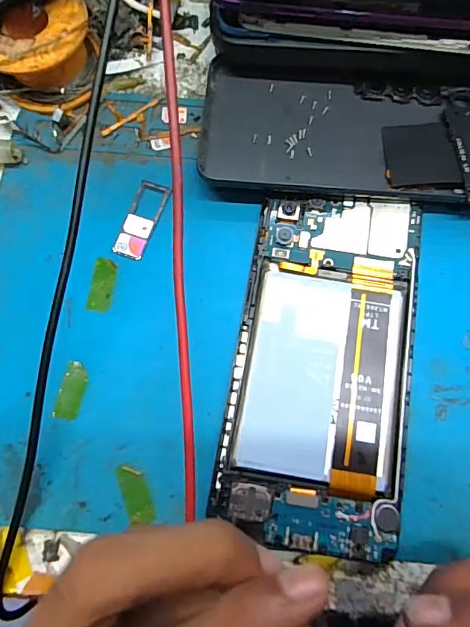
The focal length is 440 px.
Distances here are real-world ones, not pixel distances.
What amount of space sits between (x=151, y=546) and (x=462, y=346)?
0.147m

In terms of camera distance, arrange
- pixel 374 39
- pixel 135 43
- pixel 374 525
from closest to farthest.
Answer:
1. pixel 374 525
2. pixel 374 39
3. pixel 135 43

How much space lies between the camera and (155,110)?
8.65 inches

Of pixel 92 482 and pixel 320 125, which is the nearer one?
pixel 92 482

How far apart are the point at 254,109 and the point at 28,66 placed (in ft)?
0.330

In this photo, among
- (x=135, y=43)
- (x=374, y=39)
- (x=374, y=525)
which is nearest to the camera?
(x=374, y=525)

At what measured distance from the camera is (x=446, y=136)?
0.198 meters

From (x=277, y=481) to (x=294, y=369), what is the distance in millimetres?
43

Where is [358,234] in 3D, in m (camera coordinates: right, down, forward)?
(0.056, -0.035, 0.193)

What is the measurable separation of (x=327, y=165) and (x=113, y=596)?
176mm

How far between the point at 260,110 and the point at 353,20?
5.4 cm

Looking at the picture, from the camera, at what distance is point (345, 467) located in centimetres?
16.9

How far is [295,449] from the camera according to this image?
6.84 inches

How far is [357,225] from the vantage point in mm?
194

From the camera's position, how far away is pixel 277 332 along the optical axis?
0.183m

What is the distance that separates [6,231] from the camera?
0.210 meters

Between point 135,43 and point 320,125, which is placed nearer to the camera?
point 320,125

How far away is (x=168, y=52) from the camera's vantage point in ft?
0.483

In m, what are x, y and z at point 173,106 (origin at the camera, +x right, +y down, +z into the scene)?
(-0.021, -0.071, 0.150)

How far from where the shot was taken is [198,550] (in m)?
0.107

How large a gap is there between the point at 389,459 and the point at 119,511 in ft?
0.350

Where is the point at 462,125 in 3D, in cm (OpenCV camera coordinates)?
(10.8, -8.9, 19.9)

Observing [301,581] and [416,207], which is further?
[416,207]
